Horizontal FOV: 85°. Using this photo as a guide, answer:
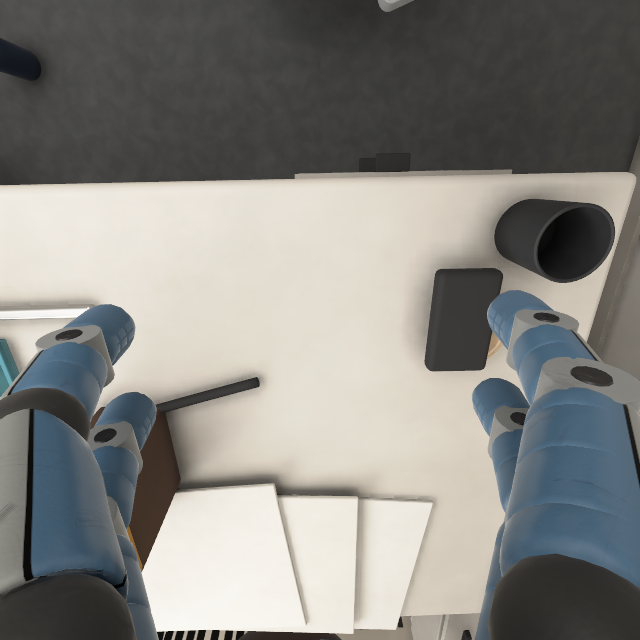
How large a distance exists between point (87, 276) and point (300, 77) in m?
0.884

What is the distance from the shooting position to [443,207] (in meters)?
0.443

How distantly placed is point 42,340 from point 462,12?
1.305 metres

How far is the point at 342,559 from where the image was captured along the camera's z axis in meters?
0.662

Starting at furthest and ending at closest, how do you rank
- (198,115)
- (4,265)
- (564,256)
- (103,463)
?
(198,115) > (4,265) > (564,256) > (103,463)

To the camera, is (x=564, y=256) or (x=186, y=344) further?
(x=186, y=344)

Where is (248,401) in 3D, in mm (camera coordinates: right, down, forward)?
(-112, 128, 550)

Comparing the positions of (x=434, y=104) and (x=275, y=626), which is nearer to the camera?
(x=275, y=626)

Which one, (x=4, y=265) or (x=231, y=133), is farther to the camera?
(x=231, y=133)

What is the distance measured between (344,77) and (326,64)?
2.40 inches

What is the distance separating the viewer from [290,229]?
449mm

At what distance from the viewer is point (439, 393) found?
55.3 cm

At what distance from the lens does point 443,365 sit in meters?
0.467

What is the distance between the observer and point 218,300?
19.06 inches

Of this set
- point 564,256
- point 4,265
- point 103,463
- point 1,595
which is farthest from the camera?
point 4,265

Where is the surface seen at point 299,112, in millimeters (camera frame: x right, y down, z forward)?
(-61, -621, 1050)

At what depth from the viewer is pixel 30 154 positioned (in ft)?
3.528

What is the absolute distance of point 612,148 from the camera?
1.109 meters

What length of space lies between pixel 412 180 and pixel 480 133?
33.68 inches

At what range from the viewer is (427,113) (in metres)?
1.059

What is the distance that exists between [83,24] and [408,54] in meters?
0.900

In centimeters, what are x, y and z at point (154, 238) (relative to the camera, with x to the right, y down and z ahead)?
(-21.2, -10.4, 44.9)

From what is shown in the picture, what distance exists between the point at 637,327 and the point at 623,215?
958 millimetres
